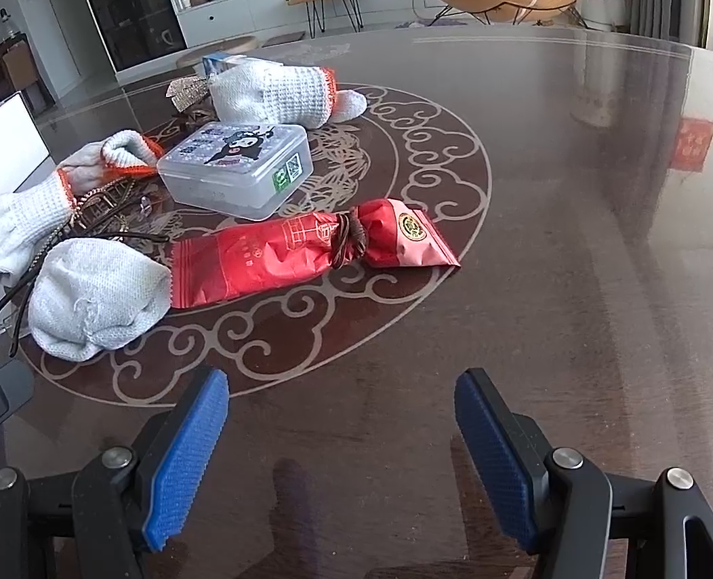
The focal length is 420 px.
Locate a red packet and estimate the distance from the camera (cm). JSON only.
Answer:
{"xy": [303, 249], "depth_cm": 15.9}

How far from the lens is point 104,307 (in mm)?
159

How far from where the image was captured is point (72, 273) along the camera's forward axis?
0.162m

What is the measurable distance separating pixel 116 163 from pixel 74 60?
4875 mm

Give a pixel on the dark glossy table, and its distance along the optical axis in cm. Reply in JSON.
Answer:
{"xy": [636, 242], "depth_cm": 17.5}

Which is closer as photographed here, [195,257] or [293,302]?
[195,257]

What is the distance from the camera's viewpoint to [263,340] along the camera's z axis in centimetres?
17.4

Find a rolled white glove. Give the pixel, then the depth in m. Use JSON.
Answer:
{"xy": [96, 296], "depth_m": 0.159}

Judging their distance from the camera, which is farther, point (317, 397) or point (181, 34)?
point (181, 34)

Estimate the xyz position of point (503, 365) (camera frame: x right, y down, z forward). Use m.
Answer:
(0.055, 0.029, 0.149)

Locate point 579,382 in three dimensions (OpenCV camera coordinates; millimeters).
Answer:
(83, 35, 137)

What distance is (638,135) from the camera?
0.238 meters

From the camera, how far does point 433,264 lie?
0.181 metres

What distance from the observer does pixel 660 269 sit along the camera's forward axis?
16.2 cm

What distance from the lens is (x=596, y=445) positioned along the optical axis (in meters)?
0.120

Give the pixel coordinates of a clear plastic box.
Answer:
(238, 167)

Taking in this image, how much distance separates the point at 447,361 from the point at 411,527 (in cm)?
6.4

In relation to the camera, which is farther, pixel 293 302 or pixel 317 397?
pixel 293 302

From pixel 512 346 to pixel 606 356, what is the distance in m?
0.040

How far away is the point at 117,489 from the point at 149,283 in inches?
4.88

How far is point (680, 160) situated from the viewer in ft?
0.701
